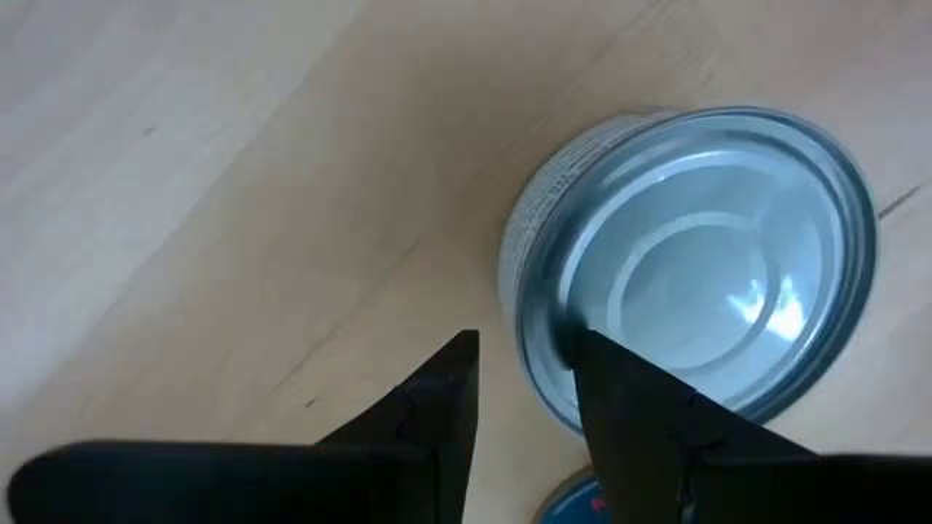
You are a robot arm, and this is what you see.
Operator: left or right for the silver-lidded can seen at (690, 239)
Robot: right
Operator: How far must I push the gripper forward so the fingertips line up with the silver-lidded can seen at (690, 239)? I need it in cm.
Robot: 1.1 cm
